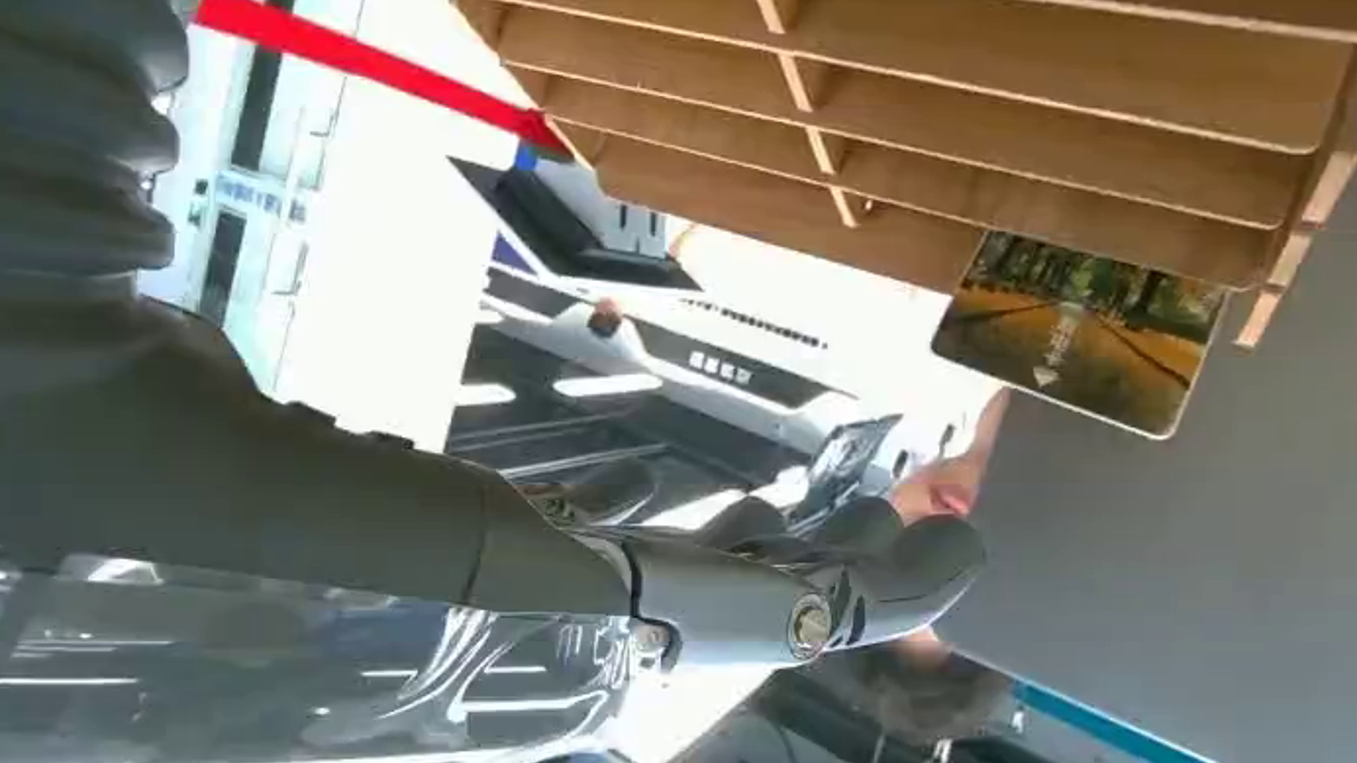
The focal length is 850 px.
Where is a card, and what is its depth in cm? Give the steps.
Location: (1085, 326)
Edges: (963, 280), (1199, 366)
Span in pixels = √((1199 - 963)² + (366 - 280)²) = 251 px
Physical span ≈ 5.4 cm
Depth = focal length · physical span / span in pixels = 850 · 5.4 / 251 = 18.3 cm
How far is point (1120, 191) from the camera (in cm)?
17.1
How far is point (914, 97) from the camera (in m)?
0.189
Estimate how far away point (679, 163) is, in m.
0.266
